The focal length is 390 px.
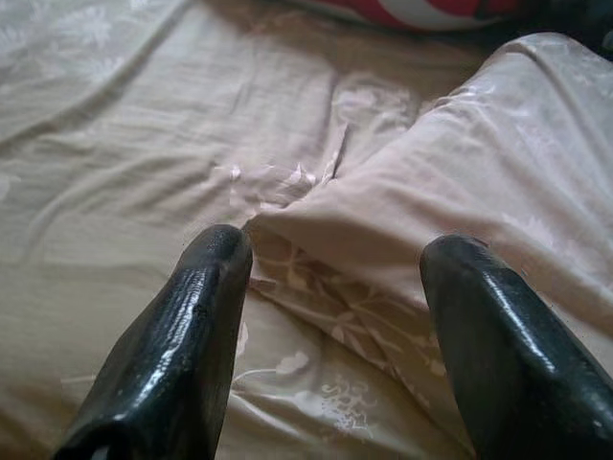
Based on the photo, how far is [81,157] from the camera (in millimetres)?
430

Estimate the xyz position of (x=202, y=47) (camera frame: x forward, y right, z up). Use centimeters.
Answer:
(58.1, -16.3, 28.1)

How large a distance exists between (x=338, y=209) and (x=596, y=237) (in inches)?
8.96

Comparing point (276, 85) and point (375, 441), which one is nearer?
point (375, 441)

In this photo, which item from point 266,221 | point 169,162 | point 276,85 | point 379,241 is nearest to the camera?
point 379,241

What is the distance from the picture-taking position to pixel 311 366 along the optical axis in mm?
353

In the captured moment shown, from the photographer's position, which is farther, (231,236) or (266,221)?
(266,221)

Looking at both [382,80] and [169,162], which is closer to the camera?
[169,162]

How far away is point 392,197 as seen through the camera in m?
0.343

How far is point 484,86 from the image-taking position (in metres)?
0.498

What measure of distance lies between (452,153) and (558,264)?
0.147 m

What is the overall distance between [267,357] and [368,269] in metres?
0.122

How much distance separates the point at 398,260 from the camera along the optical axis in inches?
12.68

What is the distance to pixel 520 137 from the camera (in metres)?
0.424

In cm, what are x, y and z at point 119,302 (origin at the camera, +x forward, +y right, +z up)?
(35.2, -17.5, -6.6)

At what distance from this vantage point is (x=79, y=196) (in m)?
0.403

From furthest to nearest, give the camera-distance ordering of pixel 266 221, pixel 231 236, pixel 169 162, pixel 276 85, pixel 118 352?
pixel 276 85, pixel 169 162, pixel 266 221, pixel 231 236, pixel 118 352

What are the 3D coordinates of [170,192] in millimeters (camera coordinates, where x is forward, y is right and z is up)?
(426, -154, 43)

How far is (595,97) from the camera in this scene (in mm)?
501

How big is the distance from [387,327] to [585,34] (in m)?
0.583

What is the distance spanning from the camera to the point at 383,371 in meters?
0.352

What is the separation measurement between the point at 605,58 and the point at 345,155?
0.445 metres

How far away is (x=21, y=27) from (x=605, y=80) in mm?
817
